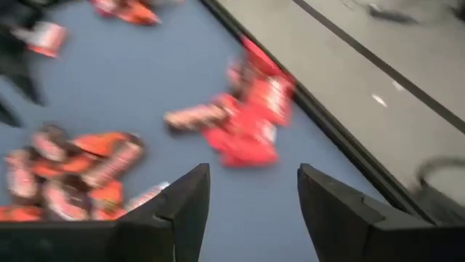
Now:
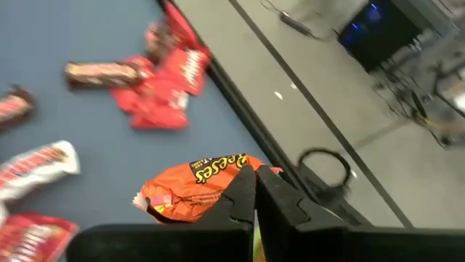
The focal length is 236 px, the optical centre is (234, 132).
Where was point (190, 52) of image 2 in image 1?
[271, 81]
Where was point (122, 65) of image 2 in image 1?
[210, 106]
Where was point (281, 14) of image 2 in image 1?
[369, 8]
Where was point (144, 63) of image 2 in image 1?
[229, 100]
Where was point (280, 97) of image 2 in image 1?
[383, 103]
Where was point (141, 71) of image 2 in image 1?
[226, 109]
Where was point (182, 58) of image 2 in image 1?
[264, 88]
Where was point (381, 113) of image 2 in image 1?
out of view
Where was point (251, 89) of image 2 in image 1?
[343, 98]
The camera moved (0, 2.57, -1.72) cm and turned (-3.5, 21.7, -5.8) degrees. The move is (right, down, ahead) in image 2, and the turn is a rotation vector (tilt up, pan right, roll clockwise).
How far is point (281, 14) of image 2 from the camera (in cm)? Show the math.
In image 1: (369, 8)
Lens distortion: small
With the camera's turn undone = (369, 8) rotated by (3.5, -21.7, 5.8) degrees = (281, 16)
Shift in y = 16 - 14 = 2 px, too small to triangulate
Depth ≈ 198.6 cm
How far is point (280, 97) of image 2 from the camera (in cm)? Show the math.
In image 1: (383, 103)
Lens distortion: small
With the camera's turn undone = (383, 103) rotated by (3.5, -21.7, 5.8) degrees = (281, 102)
Shift in y = 102 - 97 = 5 px, too small to triangulate
Depth ≈ 160.0 cm
